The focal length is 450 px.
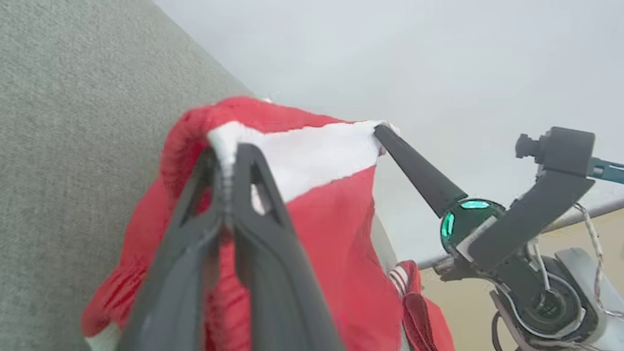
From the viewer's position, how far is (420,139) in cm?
79.3

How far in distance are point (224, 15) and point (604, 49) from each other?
23.07 inches

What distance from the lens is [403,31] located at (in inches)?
22.50

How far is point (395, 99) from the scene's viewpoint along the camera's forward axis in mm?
680

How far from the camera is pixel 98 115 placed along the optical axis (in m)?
0.201

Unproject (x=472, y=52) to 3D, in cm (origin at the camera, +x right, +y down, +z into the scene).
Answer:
(21.9, -17.1, 64.3)

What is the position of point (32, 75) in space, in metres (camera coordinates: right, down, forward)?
(-0.118, -0.043, 0.165)

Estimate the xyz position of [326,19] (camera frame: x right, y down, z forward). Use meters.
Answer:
(0.018, -0.184, 0.518)

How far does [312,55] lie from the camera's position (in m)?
0.560

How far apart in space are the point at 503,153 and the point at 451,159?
0.344 feet

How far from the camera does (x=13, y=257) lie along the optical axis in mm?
125

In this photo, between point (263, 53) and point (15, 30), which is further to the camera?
point (263, 53)

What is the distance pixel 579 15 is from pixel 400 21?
0.876 ft

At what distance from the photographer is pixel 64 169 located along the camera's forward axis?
0.163 metres

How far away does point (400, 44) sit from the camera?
588 millimetres

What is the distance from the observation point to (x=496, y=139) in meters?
0.857

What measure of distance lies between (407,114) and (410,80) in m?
0.076

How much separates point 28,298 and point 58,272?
16mm
